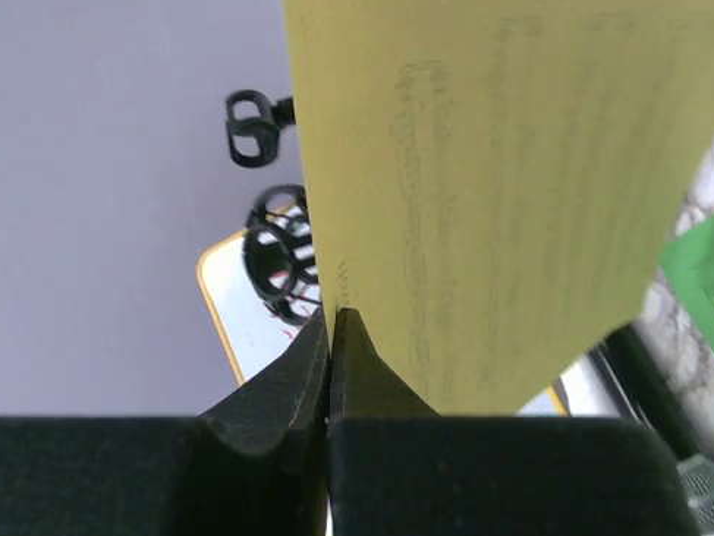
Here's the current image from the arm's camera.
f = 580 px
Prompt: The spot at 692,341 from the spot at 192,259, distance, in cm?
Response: About 50.3 centimetres apart.

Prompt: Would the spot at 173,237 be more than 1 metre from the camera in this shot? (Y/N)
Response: N

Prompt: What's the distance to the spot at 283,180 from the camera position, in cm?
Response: The depth is 67.8 centimetres.

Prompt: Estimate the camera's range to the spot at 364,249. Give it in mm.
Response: About 145 millimetres.

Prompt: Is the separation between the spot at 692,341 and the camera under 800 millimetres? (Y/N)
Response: Y

